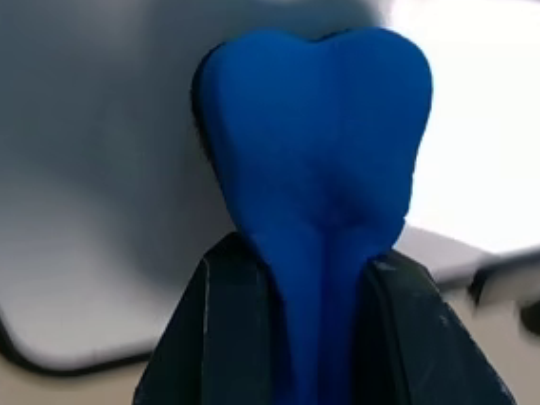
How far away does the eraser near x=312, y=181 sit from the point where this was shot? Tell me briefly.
It's about 4.2 inches away.
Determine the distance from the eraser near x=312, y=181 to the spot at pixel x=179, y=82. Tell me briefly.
Looks like 1.1 inches.
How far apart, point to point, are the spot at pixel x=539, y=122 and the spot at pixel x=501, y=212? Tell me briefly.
Best guess: 0.7 inches.
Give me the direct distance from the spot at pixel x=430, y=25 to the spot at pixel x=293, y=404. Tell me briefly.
Looks like 2.5 inches.
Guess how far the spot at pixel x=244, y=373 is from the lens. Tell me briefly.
Around 3.3 inches.
